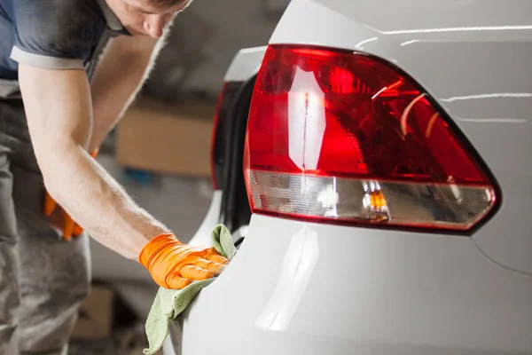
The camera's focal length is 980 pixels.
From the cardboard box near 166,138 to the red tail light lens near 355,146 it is 3.2 metres.
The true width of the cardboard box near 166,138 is 0.4 metres.
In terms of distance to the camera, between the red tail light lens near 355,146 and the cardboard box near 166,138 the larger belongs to the cardboard box.
